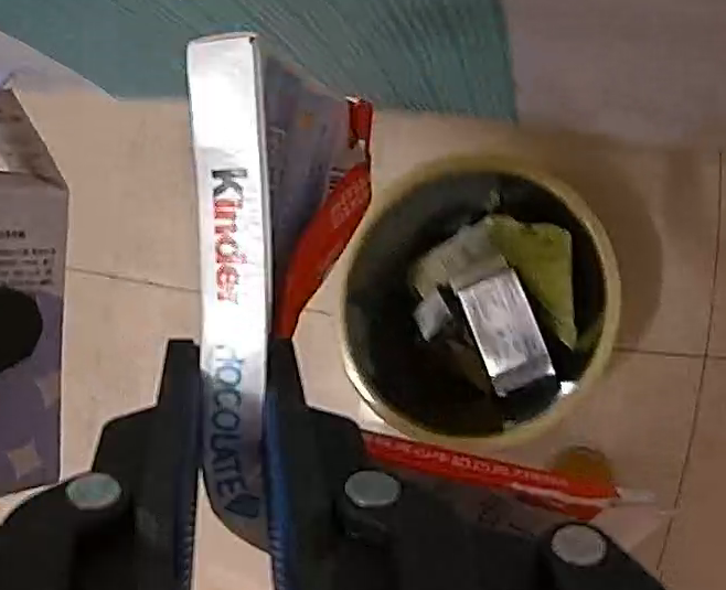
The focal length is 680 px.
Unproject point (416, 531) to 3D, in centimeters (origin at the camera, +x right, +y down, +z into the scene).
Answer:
(0.7, 2.8, 7.8)

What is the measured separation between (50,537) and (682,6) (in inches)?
6.74

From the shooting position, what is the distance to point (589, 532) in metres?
0.078

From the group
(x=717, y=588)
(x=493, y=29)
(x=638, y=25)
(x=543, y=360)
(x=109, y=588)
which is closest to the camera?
(x=109, y=588)

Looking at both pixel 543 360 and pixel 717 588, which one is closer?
pixel 543 360

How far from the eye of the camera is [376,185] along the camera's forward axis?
81.4 centimetres

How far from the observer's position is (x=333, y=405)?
81.9cm

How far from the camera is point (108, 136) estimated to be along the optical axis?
36.00 inches

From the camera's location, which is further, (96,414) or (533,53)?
(96,414)

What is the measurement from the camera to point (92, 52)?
0.900 feet

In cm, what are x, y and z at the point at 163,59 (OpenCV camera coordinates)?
(-8.5, -10.2, 27.2)

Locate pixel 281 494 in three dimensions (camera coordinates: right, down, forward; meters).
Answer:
(-0.010, 0.027, 0.087)

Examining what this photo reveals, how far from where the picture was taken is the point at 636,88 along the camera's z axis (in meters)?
0.214

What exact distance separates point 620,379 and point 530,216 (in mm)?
251

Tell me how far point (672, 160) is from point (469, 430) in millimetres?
408

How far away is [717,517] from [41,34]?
819 mm

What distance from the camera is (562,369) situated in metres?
0.615

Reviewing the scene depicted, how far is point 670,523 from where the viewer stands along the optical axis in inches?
28.02

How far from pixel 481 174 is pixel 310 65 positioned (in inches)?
13.31

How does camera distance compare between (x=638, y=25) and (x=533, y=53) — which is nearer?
(x=638, y=25)

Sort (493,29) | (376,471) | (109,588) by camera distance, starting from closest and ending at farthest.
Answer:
(109,588) < (376,471) < (493,29)

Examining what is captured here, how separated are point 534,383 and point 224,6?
508 millimetres

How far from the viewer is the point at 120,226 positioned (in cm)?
90.4
